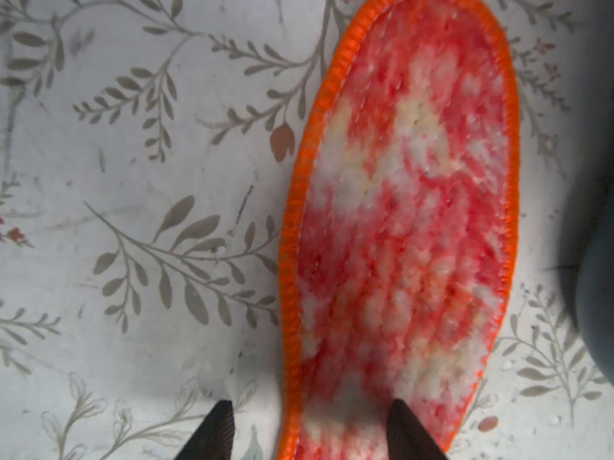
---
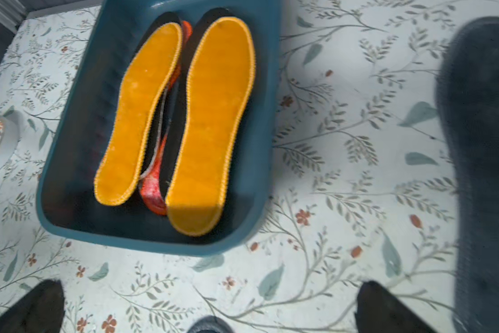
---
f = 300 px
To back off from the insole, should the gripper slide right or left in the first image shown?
Left
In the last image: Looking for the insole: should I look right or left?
Left
